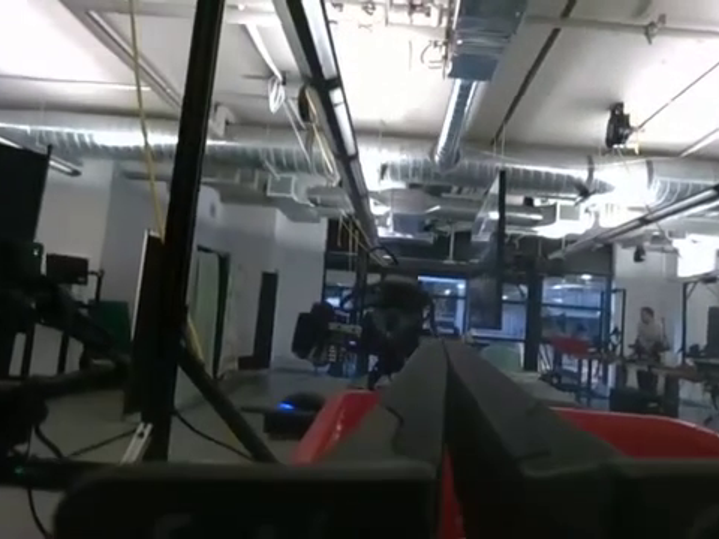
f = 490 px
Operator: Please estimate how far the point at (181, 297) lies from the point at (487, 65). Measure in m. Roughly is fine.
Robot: ~2.8m
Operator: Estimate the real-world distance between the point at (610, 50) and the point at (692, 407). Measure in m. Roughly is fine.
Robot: ~3.5m
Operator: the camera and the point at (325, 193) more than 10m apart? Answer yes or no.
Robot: no
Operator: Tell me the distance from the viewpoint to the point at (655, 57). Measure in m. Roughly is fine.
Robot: ~3.2m
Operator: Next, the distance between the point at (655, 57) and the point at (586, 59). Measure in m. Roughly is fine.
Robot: ~0.5m
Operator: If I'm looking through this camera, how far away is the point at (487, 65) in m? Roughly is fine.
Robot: ~3.0m
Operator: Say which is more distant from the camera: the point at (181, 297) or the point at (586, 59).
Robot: the point at (586, 59)
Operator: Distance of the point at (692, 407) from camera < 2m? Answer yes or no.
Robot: no
